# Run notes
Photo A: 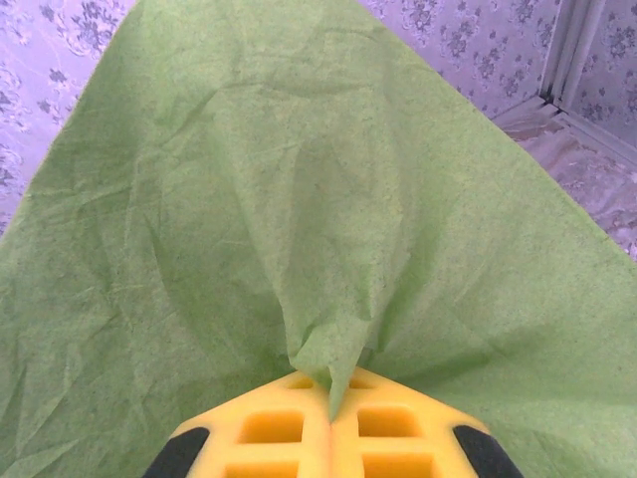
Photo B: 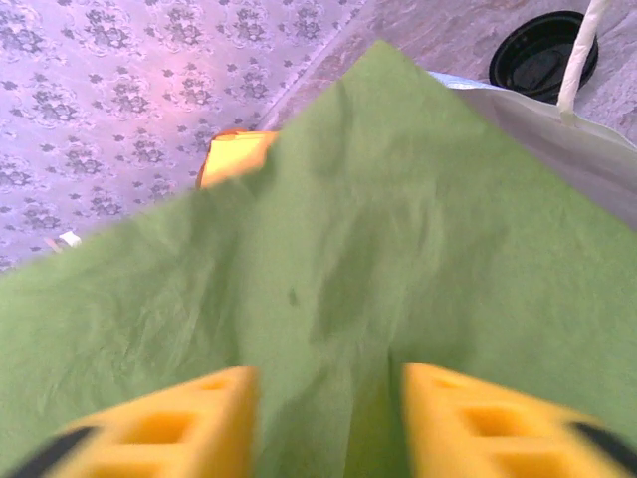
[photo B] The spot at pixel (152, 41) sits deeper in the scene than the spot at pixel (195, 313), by 339 millimetres.
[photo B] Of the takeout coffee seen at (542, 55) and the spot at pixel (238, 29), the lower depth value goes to the takeout coffee seen at (542, 55).
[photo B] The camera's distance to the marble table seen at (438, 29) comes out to 472 millimetres.
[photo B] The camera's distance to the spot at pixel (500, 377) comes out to 108 millimetres.
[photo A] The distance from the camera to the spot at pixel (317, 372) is 75 millimetres.
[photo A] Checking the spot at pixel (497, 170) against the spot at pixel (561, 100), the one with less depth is the spot at pixel (497, 170).
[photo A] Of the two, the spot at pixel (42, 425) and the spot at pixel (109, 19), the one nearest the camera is the spot at pixel (42, 425).
